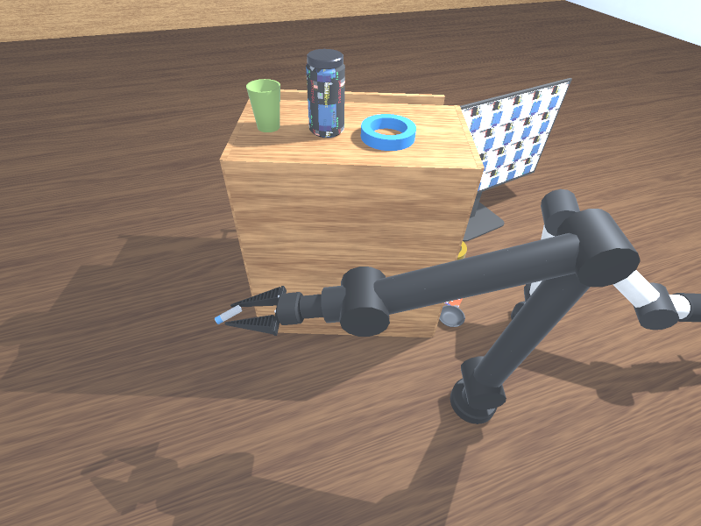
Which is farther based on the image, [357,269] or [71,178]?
[71,178]

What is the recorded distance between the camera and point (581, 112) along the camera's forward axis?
2.223m

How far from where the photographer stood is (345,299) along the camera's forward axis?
26.44 inches

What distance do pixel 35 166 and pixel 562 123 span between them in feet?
8.368

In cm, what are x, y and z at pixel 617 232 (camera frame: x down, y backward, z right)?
(-4.5, -58.5, 39.3)

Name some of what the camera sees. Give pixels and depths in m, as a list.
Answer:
- bowl [452,316]: 1.191 m
- jar [326,92]: 0.746 m
- cup [265,103]: 0.778 m

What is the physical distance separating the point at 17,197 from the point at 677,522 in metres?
2.266

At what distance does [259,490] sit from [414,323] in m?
0.548

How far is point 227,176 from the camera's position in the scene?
30.34 inches

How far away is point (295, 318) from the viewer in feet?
2.296

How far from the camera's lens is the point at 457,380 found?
3.437 ft

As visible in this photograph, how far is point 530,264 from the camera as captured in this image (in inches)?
24.13

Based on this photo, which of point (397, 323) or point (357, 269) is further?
point (397, 323)

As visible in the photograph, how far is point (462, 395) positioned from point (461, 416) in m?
0.049

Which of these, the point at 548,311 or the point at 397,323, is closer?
the point at 548,311

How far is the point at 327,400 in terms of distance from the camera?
1.000 m

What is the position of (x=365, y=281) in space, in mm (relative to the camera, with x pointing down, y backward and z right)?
(32, -679, 26)

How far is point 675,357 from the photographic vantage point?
1112mm
